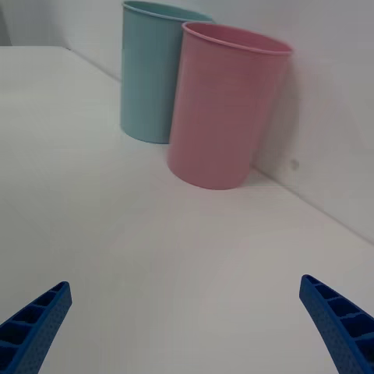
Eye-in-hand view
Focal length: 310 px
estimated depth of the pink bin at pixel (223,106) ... 0.435 m
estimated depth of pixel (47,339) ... 0.111 m
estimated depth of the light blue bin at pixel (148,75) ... 0.528 m
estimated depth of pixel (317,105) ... 0.476 m
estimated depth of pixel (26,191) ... 0.426 m
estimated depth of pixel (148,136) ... 0.594 m
